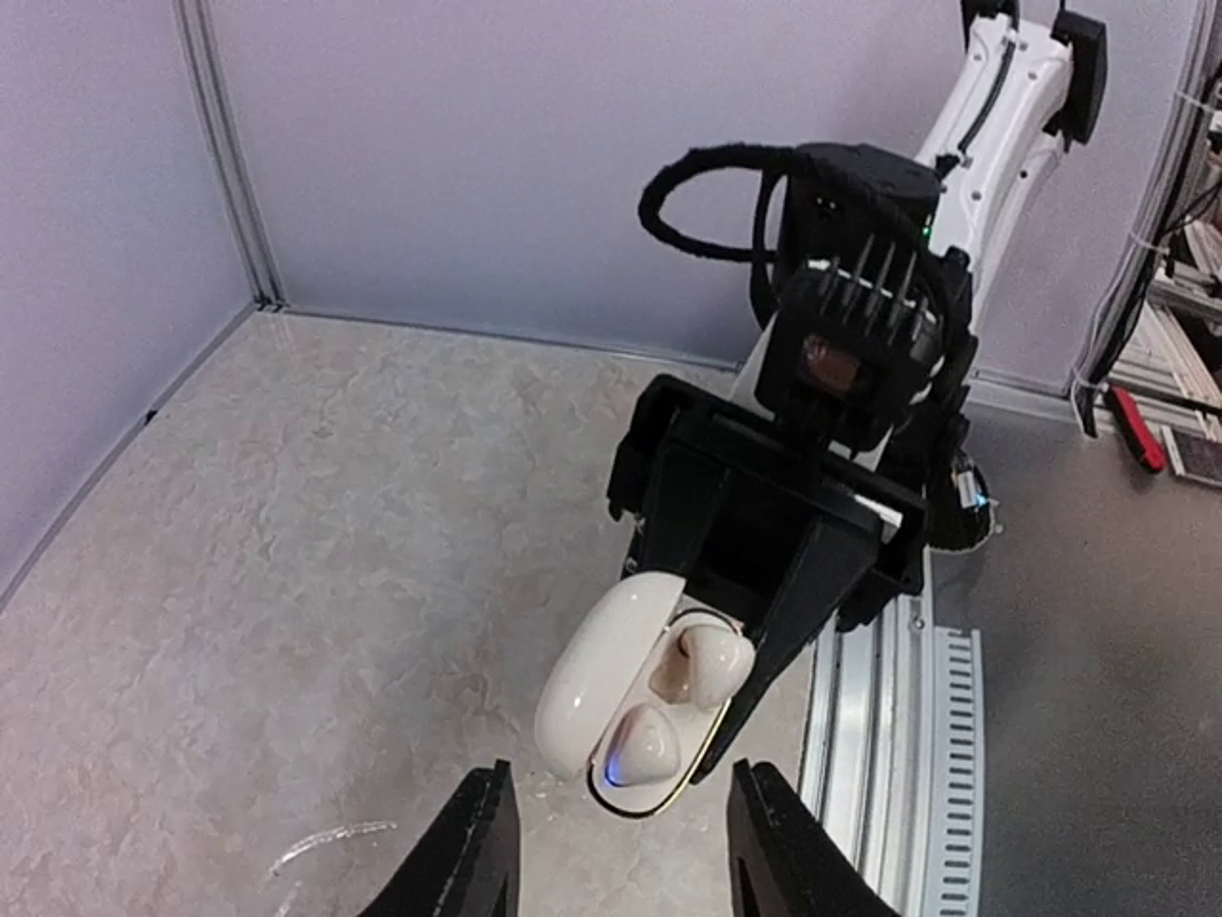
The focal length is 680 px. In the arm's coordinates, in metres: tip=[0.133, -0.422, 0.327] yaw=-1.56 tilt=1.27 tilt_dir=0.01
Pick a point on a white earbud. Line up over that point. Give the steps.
White earbud: pixel (642, 755)
Spot straight below the gripper: below the picture
Error right in the picture: about 0.005 m
Error up in the picture: about 0.020 m
Picture right, in the arm's axes = (cos(yaw), sin(yaw)) = (cos(-1.56), sin(-1.56)) = (0.011, -1.000)
Picture up, in the arm's axes = (-sin(yaw), cos(yaw)) = (1.000, 0.011)
Move = error right * picture right + error up * picture up = 0.005 * (0.011, -1.000) + 0.020 * (1.000, 0.011) = (0.020, -0.005) m
Target = tip + move = (0.133, -0.422) + (0.020, -0.005) = (0.153, -0.427) m
Length of the move = sqrt(0.020^2 + (-0.005)^2) = 0.021 m
Already lined up (within 0.02 m)? 0.021 >= 0.02, so no
